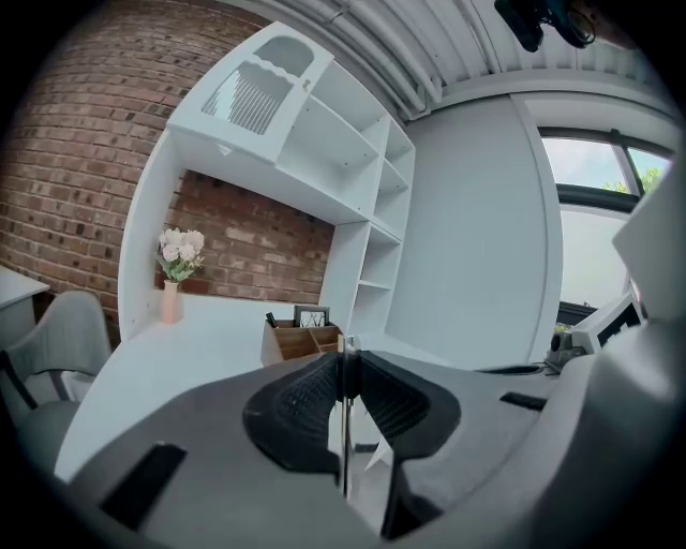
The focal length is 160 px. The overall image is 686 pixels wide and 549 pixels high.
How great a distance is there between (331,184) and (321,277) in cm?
50.2

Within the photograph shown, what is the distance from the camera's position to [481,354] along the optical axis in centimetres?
50.4

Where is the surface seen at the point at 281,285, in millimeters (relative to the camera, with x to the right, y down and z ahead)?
(-307, 59, 753)

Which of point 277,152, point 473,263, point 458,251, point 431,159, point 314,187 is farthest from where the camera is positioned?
point 431,159

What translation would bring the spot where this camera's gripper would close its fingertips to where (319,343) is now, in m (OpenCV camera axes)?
(-0.077, 0.143, 0.320)

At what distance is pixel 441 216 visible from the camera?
72.5 cm

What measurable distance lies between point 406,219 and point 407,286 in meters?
0.37

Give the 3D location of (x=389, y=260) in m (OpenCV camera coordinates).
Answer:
(0.246, -0.074, 0.865)

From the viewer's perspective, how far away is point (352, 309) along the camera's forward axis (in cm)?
64.4

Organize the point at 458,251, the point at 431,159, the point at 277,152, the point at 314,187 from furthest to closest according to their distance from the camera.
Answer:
1. the point at 431,159
2. the point at 458,251
3. the point at 314,187
4. the point at 277,152

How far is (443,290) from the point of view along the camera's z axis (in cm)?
67.1

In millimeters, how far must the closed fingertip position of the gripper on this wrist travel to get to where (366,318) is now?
829

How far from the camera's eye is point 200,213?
0.48 metres

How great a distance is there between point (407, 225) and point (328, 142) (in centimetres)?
58.5

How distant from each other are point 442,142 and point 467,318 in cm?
103.3

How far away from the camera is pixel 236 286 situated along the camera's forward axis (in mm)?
616

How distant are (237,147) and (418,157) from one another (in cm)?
102.6

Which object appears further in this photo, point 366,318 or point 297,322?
point 366,318

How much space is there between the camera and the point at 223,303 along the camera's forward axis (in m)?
0.53

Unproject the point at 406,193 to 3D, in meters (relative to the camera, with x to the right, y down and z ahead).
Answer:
(0.359, -0.464, 0.849)

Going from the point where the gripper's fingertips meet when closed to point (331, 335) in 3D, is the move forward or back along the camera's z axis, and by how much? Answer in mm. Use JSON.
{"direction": "forward", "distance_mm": 341}

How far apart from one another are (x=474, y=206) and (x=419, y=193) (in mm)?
311

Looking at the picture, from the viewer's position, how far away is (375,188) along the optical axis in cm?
64.7

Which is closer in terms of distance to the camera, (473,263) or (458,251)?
(473,263)

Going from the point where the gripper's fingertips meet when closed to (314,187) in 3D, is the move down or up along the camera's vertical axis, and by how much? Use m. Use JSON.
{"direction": "up", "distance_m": 0.320}

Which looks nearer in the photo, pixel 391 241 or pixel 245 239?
pixel 245 239

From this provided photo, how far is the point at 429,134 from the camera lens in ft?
2.68
